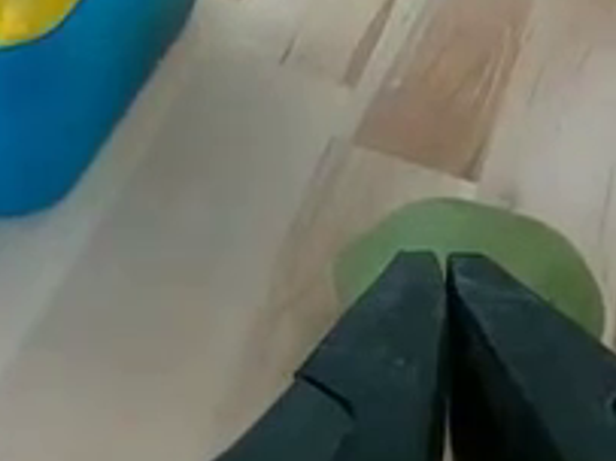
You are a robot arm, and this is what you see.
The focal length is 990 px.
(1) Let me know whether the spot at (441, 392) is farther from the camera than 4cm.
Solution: Yes
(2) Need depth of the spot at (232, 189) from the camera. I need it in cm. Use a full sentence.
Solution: Relative to the camera, the spot at (232, 189) sits at a depth of 26.9cm.
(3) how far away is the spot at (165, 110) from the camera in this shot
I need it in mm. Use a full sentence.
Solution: The spot at (165, 110) has a depth from the camera of 284mm.
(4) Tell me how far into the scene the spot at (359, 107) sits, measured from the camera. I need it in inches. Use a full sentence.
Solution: The estimated depth of the spot at (359, 107) from the camera is 11.5in.
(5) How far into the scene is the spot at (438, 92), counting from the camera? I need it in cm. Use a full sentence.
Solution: The distance between the lens and the spot at (438, 92) is 30.0cm.
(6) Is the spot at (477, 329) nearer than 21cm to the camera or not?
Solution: Yes
